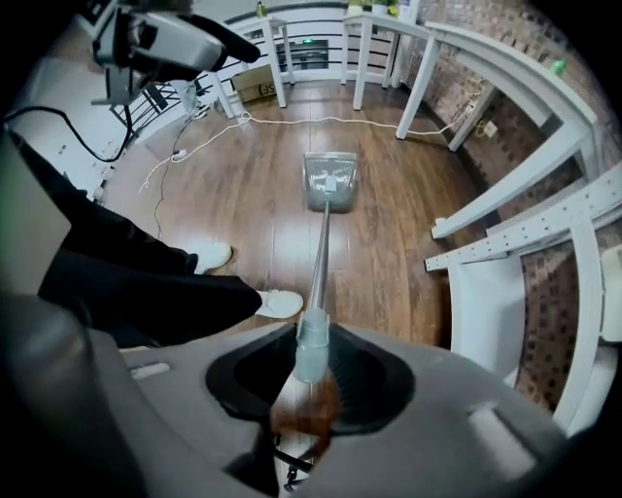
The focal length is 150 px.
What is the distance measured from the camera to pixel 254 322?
56.0cm

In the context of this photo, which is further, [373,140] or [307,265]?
[373,140]

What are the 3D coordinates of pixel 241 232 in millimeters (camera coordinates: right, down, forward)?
(-350, -85, 666)

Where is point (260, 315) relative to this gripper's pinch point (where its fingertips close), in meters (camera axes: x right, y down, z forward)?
(-0.214, 0.220, 0.459)

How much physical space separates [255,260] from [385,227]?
2.003 ft

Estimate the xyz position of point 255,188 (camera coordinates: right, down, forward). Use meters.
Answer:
(-0.316, -0.336, 0.725)

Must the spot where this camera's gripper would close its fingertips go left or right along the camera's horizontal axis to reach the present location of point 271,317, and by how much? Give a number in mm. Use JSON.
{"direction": "left", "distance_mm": 165}

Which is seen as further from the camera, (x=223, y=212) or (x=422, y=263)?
(x=223, y=212)

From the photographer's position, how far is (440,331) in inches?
19.47

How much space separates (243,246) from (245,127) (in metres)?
0.990

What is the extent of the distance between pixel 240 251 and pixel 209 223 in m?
0.277

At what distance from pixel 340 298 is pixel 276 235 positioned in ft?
1.271

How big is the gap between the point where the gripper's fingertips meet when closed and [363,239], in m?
0.572

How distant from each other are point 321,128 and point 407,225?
2.734 ft

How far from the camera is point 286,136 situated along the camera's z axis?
0.820 metres

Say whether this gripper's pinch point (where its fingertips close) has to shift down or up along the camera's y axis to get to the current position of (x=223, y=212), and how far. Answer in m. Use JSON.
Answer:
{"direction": "up", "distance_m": 0.257}

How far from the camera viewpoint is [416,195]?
2.179ft

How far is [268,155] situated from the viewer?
0.783m

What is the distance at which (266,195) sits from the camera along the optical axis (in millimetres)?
707

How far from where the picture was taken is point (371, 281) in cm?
57.6

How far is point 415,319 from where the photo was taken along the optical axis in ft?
1.712

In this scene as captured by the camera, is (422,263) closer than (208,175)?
Yes

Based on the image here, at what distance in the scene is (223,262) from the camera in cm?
61.2

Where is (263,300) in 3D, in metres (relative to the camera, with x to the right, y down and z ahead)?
(-0.188, 0.188, 0.523)

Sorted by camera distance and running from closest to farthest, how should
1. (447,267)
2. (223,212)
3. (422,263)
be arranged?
(447,267), (422,263), (223,212)

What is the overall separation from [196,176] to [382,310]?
135.1 cm

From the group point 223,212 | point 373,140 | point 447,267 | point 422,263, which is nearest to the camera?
point 447,267
